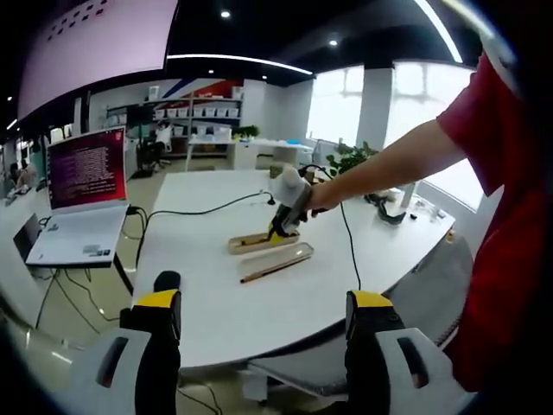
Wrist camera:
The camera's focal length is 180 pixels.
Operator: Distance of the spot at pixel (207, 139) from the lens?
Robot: I'd say 125.9 in.
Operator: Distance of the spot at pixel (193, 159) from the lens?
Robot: I'd say 183.1 in.
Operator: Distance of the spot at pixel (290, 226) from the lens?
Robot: I'd say 16.7 in.
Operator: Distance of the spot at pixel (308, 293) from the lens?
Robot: I'd say 16.1 in.
